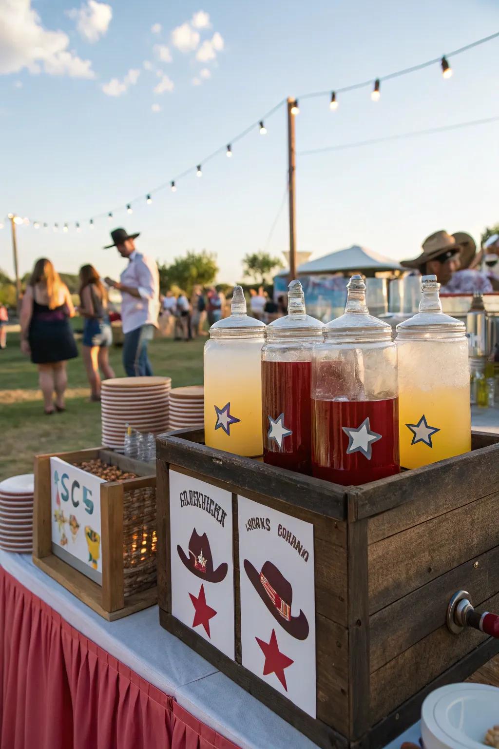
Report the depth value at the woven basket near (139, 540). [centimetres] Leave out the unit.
144.3
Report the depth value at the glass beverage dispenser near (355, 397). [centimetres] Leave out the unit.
102.3
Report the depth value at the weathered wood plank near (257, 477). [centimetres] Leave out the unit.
106.4
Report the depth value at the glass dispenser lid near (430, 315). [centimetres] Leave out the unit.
112.3
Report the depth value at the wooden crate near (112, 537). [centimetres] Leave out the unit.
136.7
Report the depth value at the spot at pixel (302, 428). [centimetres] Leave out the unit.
110.8
